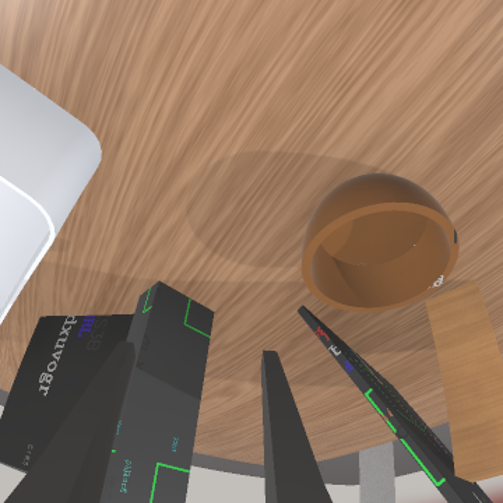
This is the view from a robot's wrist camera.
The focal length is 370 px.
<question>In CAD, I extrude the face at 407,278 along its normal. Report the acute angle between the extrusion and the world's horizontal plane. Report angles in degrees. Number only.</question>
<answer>9</answer>
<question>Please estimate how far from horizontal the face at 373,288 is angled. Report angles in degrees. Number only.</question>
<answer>81</answer>
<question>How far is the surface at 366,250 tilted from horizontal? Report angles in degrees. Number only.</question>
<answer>0</answer>
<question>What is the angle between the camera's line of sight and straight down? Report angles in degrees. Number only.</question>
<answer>47</answer>
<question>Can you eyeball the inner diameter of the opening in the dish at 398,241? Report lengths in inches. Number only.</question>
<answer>2.1</answer>
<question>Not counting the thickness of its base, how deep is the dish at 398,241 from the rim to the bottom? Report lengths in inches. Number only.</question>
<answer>0.8</answer>
